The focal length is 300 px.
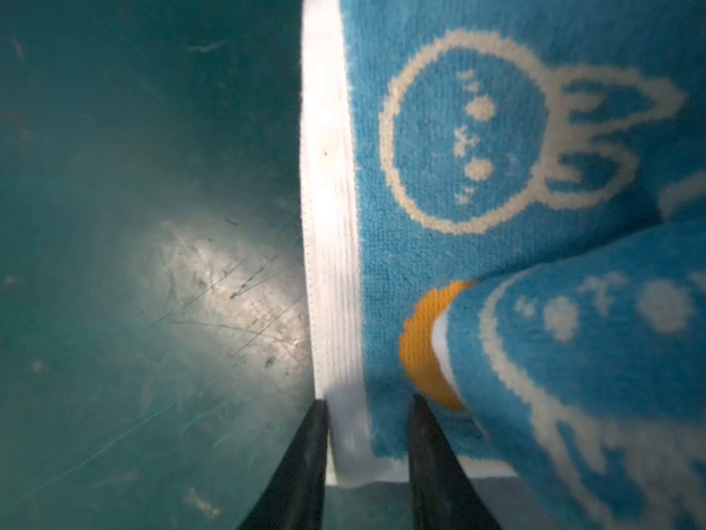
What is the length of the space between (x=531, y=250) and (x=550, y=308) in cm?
2.2

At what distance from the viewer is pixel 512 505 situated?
0.337 feet

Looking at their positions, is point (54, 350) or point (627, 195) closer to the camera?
point (627, 195)

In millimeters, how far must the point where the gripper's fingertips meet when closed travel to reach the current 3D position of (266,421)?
33

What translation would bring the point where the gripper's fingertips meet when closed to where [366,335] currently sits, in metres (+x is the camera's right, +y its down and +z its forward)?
(0.003, -0.025, -0.006)

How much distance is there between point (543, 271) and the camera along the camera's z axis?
2.85 inches

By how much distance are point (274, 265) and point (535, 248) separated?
79 mm

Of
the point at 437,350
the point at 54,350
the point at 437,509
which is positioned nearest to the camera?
the point at 437,509

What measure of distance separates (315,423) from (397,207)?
6.0 centimetres

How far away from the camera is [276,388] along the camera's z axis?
105 millimetres

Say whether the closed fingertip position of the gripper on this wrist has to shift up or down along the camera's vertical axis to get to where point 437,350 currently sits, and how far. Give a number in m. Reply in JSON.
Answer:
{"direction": "up", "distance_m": 0.022}

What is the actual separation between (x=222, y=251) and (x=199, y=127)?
1.48 inches

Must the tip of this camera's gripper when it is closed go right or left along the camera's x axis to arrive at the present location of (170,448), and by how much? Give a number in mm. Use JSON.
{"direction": "left", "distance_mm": 67}

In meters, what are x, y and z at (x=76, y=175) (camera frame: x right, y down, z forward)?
(-0.093, -0.028, 0.100)

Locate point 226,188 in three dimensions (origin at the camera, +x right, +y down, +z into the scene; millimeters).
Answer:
(-41, -23, 96)

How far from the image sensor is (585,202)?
77 mm

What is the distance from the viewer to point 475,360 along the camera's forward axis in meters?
0.074

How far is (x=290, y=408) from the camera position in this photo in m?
0.106

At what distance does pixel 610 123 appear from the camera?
0.074m

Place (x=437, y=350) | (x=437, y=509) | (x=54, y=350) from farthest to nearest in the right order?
(x=54, y=350)
(x=437, y=350)
(x=437, y=509)

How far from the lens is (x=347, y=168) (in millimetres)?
85

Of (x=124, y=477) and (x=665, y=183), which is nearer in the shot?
(x=665, y=183)

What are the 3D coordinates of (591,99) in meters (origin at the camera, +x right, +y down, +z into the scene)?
(0.062, -0.040, 0.073)

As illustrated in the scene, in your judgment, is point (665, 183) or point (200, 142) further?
point (200, 142)

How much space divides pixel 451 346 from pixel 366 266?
0.103 feet

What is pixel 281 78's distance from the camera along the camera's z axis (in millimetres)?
89
